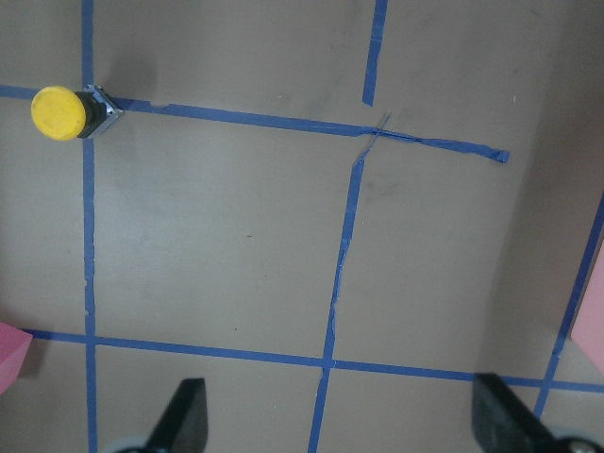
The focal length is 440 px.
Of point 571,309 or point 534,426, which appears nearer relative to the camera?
point 534,426

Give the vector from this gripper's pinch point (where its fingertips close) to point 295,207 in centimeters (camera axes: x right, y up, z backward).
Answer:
(-1.9, 7.7, -25.1)

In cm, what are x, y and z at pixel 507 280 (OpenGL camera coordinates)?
(20.3, -5.3, -43.5)

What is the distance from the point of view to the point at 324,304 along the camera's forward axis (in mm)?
441

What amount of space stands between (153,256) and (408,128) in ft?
0.879

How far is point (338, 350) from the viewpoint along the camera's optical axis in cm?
45.6

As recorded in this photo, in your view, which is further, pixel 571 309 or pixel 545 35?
pixel 571 309

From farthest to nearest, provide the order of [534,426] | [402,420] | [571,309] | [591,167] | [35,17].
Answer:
[402,420] > [571,309] > [591,167] > [35,17] > [534,426]

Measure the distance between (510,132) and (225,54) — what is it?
26.1cm

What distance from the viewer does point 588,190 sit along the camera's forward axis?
16.12 inches

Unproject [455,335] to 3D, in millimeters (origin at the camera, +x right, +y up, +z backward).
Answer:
(157, -111, -452)

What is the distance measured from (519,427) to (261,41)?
0.344 metres

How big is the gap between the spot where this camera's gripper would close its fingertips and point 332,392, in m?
0.332

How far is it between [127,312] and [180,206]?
0.127 metres

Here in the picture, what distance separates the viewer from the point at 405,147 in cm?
39.7

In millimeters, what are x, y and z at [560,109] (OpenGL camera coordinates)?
(228, 105, -388)

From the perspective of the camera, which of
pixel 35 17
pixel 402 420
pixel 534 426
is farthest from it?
pixel 402 420

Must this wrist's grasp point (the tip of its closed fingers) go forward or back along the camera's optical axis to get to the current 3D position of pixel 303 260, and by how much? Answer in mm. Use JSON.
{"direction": "forward", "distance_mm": 267}

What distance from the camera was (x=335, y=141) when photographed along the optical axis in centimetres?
39.5

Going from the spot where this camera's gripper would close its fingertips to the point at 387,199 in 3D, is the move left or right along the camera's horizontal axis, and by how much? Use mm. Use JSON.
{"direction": "right", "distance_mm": 67}

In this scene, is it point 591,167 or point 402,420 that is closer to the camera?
point 591,167

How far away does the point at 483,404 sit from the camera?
0.444ft

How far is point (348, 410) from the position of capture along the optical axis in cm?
47.7

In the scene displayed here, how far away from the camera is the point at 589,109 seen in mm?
388

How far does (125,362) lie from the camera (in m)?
0.458

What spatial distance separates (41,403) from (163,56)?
388 millimetres

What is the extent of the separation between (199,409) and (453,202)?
33.5cm
